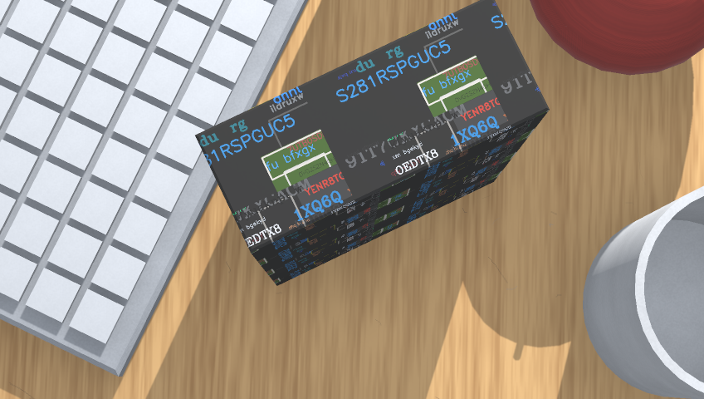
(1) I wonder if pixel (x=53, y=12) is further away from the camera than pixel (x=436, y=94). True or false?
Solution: true
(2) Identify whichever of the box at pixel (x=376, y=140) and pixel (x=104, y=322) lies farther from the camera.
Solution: pixel (x=104, y=322)
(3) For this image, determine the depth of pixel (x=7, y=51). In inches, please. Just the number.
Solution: 23.9
